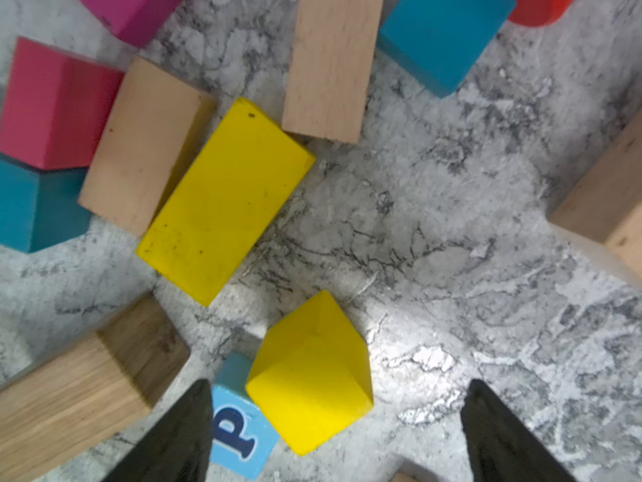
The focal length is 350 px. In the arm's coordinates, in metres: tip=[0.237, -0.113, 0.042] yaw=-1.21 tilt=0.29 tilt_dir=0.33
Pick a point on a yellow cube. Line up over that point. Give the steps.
Yellow cube: pixel (309, 373)
Going straight down, the gripper lands at: (332, 379)
Offset right in the picture ≈ -0.007 m
Offset up in the picture ≈ 0.002 m
Picture right, in the arm's axes = (cos(yaw), sin(yaw)) = (cos(-1.21), sin(-1.21)) = (0.353, -0.936)
Picture up, in the arm's axes = (-sin(yaw), cos(yaw)) = (0.936, 0.353)
Move = offset right * picture right + offset up * picture up = -0.007 * (0.353, -0.936) + 0.002 * (0.936, 0.353) = (-0.001, 0.007) m
Goal = tip + move = (0.237, -0.113) + (-0.001, 0.007) = (0.236, -0.106) m
Length of the move = sqrt((-0.001)^2 + 0.007^2) = 0.007 m
Lined up before moving (within 0.02 m)? 0.007 < 0.02, so yes
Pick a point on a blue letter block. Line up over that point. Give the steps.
Blue letter block: pixel (239, 432)
Going straight down, the gripper lands at: (332, 379)
Offset right in the picture ≈ -0.032 m
Offset up in the picture ≈ -0.028 m
Picture right, in the arm's axes = (cos(yaw), sin(yaw)) = (cos(-1.21), sin(-1.21)) = (0.353, -0.936)
Picture up, in the arm's axes = (-sin(yaw), cos(yaw)) = (0.936, 0.353)
Move = offset right * picture right + offset up * picture up = -0.032 * (0.353, -0.936) + (-0.028) * (0.936, 0.353) = (-0.038, 0.020) m
Goal = tip + move = (0.237, -0.113) + (-0.038, 0.020) = (0.199, -0.093) m
Length of the move = sqrt((-0.038)^2 + 0.020^2) = 0.043 m
Lined up before moving (within 0.02 m)? 0.043 >= 0.02, so no
